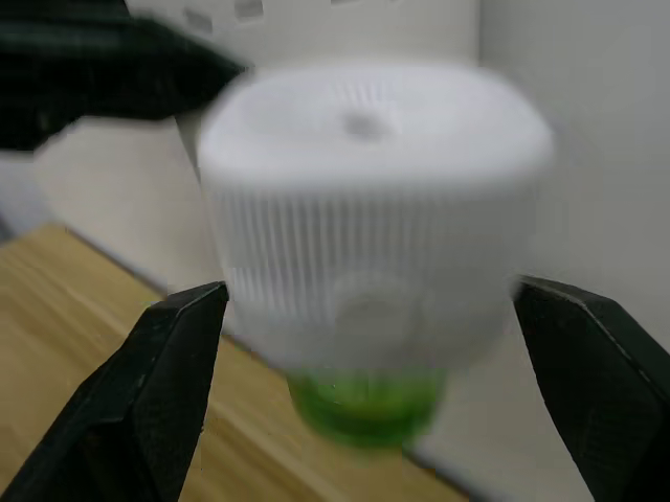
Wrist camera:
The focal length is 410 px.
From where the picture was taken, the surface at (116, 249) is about 20.1 in away.
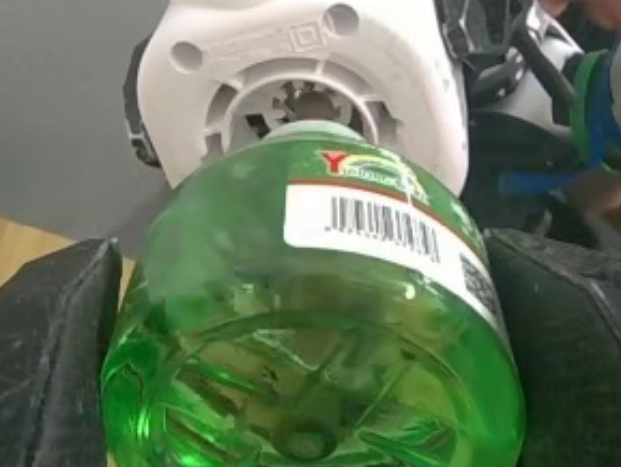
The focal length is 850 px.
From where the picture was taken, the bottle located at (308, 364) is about 3.3 in away.
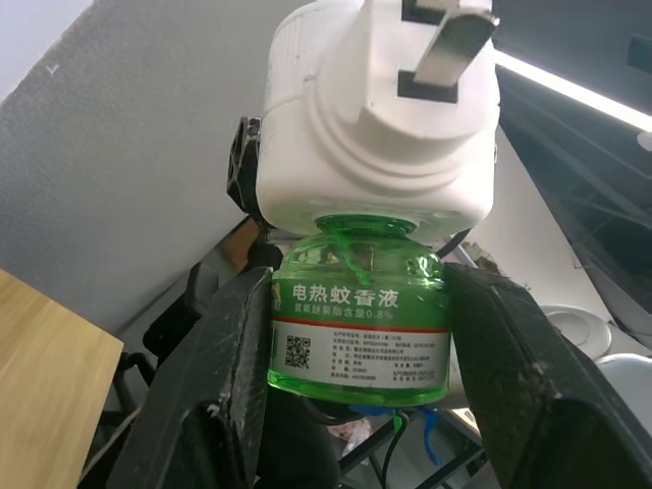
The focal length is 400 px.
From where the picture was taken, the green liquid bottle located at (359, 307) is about 3.3 in away.
